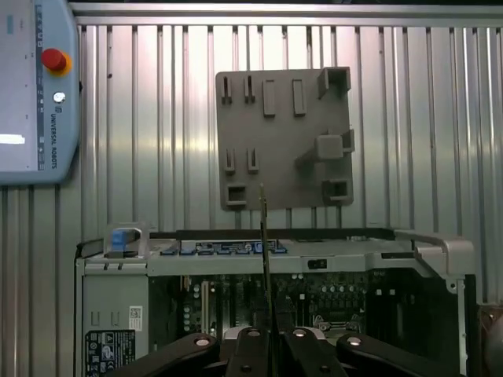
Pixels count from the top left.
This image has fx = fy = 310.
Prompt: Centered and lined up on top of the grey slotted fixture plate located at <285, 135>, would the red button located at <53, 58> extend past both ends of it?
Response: No

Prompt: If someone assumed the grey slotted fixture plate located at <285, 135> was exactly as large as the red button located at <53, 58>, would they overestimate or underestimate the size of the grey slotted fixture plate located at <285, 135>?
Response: Underestimate

